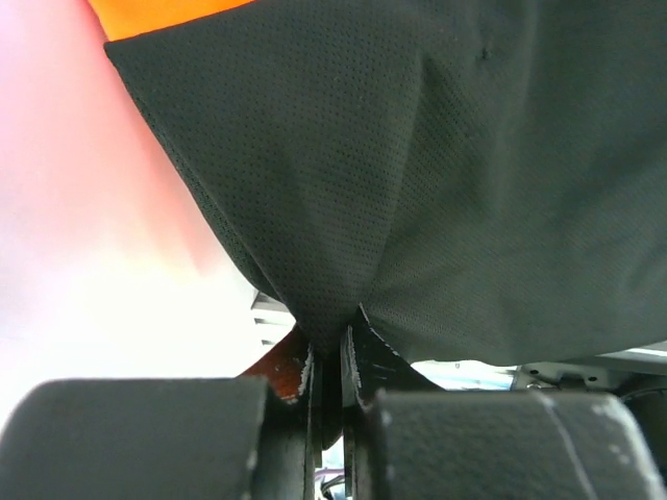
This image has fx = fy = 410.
### Does point column 8, row 130 appear deeper in the image than point column 119, row 327?
no

### Does point column 417, row 372 appear deeper in the image than point column 570, row 95?
no

### Does point column 30, row 70 appear deeper in the image than point column 553, row 318?
no

### Would you say point column 83, row 371 sits under 8 centimeters away from the camera?
no

### Give the 3D distance separating point column 8, row 130 and point column 417, row 372.
15.3 centimeters

### How much distance lies between point column 30, row 70 and point column 83, row 371, point to point?
12.0 centimeters

